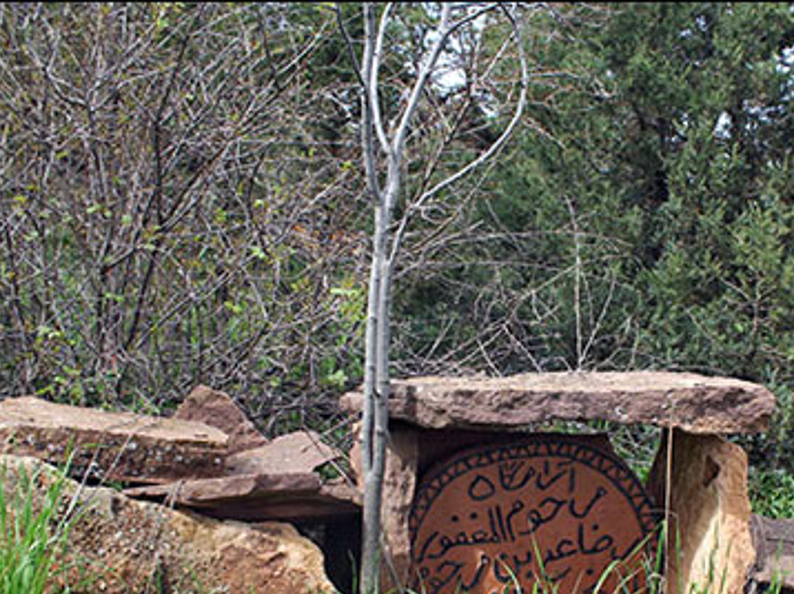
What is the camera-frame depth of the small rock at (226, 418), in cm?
380.3
